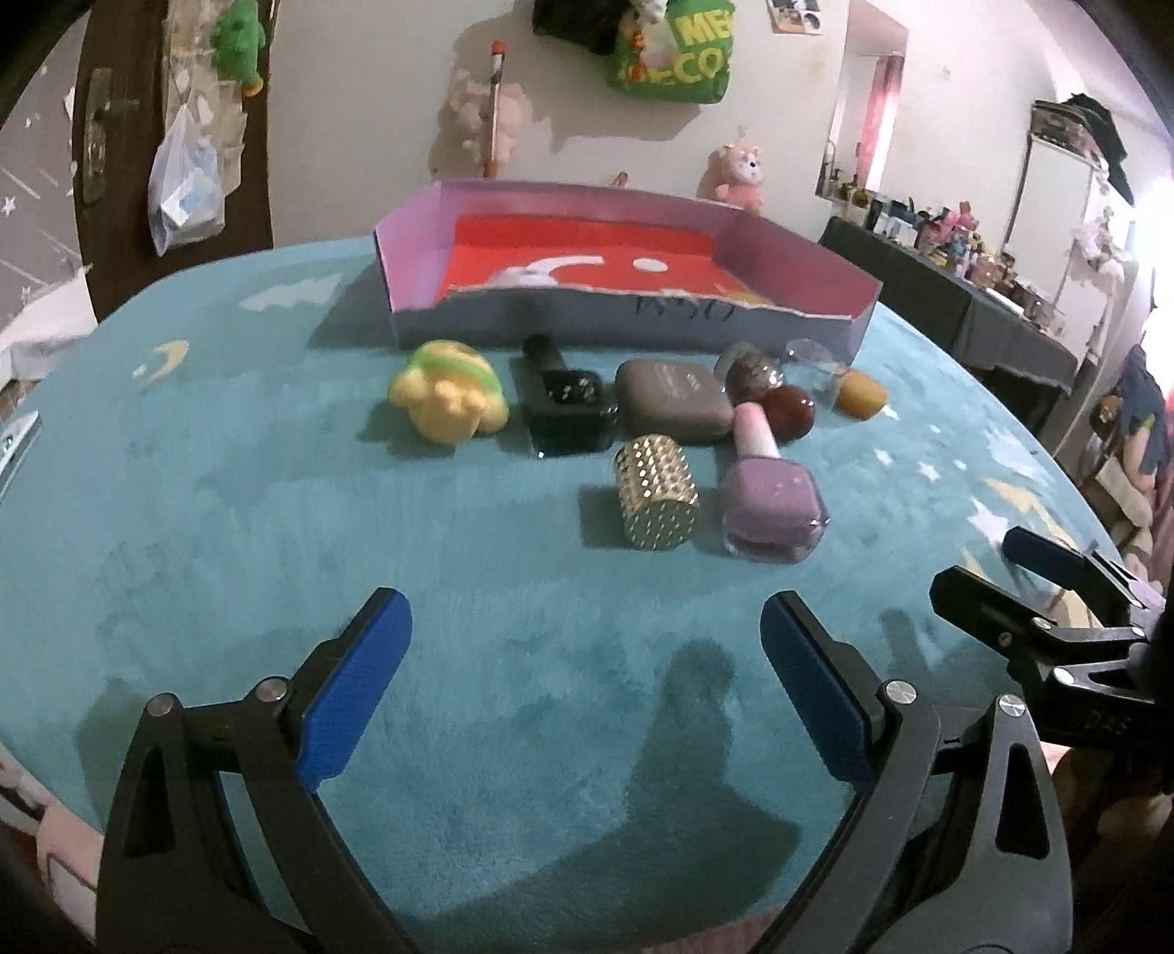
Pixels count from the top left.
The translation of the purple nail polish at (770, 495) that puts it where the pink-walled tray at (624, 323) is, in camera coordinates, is 4.2 centimetres to the left, 8.7 centimetres up and 8.9 centimetres forward.
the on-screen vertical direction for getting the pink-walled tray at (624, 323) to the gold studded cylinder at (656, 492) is down
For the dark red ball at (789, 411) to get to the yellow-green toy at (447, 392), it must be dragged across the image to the left.
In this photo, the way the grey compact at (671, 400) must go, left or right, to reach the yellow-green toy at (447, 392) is left.
